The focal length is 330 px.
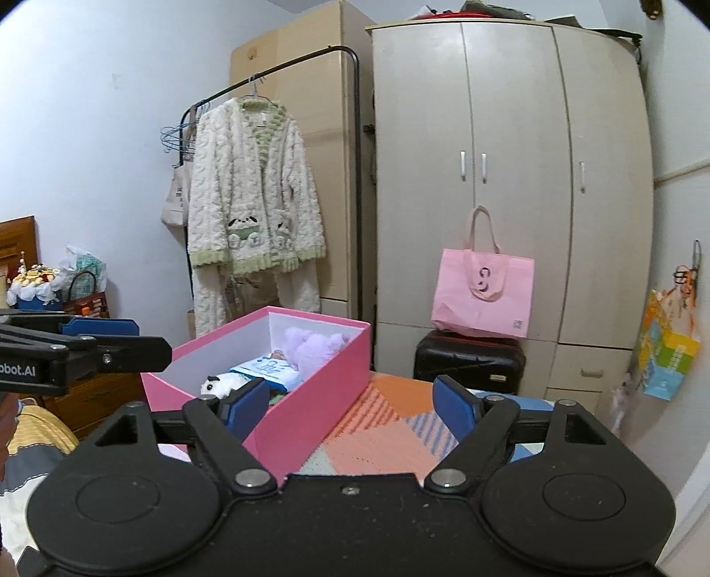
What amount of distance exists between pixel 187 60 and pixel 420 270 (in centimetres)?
162.9

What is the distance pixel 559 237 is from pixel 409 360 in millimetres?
731

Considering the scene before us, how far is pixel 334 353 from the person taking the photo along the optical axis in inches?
16.40

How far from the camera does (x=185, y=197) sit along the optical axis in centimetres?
126.0

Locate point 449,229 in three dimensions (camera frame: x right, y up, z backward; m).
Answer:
(0.345, 0.272, -1.084)

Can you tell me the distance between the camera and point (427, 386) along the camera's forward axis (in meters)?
0.540

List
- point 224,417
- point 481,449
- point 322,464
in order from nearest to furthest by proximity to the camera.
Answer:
point 481,449
point 224,417
point 322,464

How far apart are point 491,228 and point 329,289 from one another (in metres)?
0.745

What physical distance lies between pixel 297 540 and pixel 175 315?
69.15 inches

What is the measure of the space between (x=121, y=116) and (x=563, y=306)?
1999 mm

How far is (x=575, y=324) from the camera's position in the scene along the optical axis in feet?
3.220

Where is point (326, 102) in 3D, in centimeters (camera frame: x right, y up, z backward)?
(-9.9, 88.2, -122.1)

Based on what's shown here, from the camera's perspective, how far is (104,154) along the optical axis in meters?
1.041

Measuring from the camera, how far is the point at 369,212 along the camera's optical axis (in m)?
1.411

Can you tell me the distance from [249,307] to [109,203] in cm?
88.3

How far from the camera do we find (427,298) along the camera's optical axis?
3.874 feet

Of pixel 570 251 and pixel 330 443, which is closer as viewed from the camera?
pixel 330 443

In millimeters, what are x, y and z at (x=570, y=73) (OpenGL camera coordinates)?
(769, 817, -730)

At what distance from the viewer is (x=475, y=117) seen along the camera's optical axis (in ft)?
3.060

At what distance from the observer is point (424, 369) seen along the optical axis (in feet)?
3.355

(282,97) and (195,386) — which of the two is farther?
(282,97)

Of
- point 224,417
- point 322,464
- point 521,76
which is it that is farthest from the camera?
point 521,76

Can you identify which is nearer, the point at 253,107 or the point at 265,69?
the point at 253,107
